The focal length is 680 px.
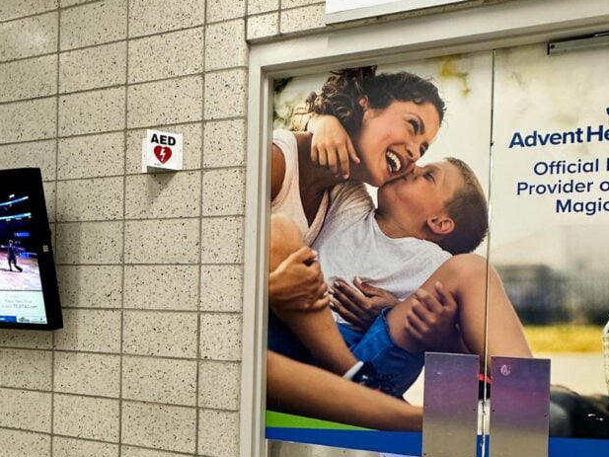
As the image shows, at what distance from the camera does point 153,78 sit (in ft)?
9.07

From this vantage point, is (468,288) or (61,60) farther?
(61,60)

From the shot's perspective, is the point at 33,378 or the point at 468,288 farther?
the point at 33,378

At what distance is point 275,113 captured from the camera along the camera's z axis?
2658 millimetres

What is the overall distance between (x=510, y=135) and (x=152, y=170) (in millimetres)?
1366

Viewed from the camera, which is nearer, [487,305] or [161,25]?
[487,305]

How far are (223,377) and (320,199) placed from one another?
2.48 ft

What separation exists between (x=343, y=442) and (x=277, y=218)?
2.82ft

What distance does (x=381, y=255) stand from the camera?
2.42m

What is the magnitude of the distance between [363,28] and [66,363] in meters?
1.84

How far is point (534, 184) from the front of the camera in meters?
2.17

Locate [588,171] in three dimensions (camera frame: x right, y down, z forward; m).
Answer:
(0.88, -0.18, 2.09)

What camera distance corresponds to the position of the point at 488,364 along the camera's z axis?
221 cm

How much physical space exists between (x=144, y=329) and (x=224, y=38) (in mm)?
1178

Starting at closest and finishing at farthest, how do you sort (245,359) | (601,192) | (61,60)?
(601,192)
(245,359)
(61,60)

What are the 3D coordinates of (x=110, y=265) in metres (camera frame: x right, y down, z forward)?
(-0.80, 0.15, 2.84)

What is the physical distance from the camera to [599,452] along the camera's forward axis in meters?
2.03

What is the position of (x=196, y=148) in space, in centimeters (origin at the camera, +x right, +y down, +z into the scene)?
(-41, -31, 266)

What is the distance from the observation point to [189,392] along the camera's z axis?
263cm

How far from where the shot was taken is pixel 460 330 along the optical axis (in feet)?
7.42

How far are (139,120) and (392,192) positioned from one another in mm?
1094

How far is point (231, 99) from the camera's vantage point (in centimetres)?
259

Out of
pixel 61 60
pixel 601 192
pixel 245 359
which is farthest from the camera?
pixel 61 60
